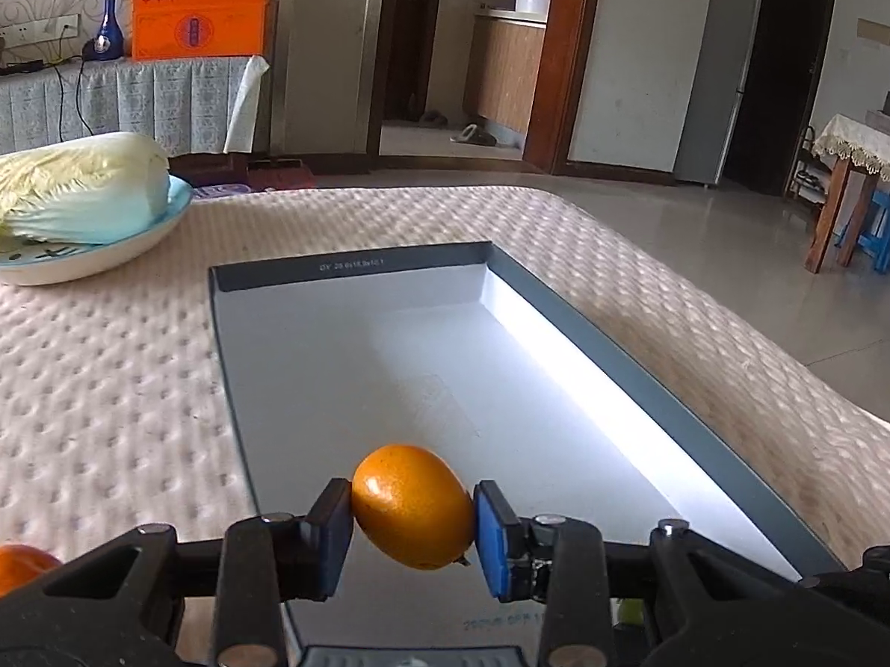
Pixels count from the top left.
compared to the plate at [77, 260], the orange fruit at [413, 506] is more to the right in this shot.
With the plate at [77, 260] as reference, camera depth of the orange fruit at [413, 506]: closer.
